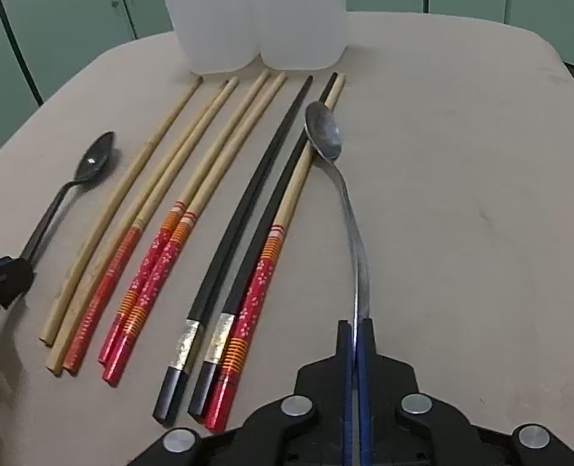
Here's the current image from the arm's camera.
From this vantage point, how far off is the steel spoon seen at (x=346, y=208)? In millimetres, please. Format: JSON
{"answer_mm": 171}
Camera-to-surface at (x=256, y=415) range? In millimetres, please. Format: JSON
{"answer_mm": 76}
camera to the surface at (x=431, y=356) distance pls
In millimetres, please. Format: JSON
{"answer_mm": 117}
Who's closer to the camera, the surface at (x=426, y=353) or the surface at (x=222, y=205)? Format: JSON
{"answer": "surface at (x=426, y=353)"}
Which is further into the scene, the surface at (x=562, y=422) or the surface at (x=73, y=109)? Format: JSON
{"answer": "surface at (x=73, y=109)"}
